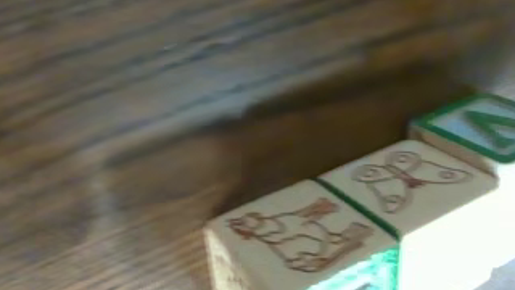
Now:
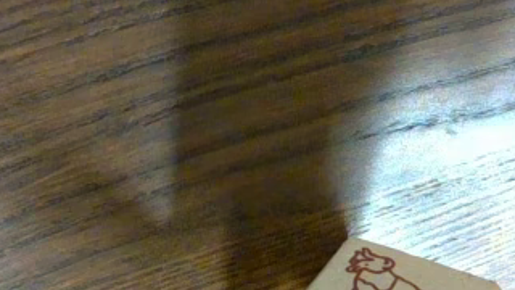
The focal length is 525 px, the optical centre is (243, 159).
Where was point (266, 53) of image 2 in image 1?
[122, 59]
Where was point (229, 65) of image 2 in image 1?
[88, 72]
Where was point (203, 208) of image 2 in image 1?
[84, 202]
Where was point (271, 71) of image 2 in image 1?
[129, 74]
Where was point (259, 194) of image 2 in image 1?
[136, 184]
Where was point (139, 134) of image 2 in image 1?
[11, 141]
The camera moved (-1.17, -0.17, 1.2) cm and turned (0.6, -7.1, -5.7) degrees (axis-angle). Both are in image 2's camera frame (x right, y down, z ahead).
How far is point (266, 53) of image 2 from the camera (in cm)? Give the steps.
Same point in image 1: (122, 59)
Lens distortion: small
With the camera's turn undone = (122, 59) rotated by (-0.6, 7.1, 5.7) degrees = (199, 58)
Disparity in x = 199 - 266 = -67 px
Pixels from centre = 199 - 243 = -44 px
Depth = (focal length · move right - pixels from centre · move ahead) / disparity = (525 · (-1.17) - (-44) · 1.2) / (-67) = (-614.25 - (-52.8)) / (-67) = -561.45 / (-67) = 8.4 cm
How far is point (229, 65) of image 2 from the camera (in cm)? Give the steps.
Same point in image 1: (88, 72)
Lens distortion: small
With the camera's turn undone = (88, 72) rotated by (-0.6, 7.1, 5.7) degrees = (165, 69)
Disparity in x = 165 - 229 = -64 px
Pixels from centre = 165 - 243 = -78 px
Depth = (focal length · move right - pixels from centre · move ahead) / disparity = (525 · (-1.17) - (-78) · 1.2) / (-64) = (-614.25 - (-93.6)) / (-64) = -520.65 / (-64) = 8.1 cm
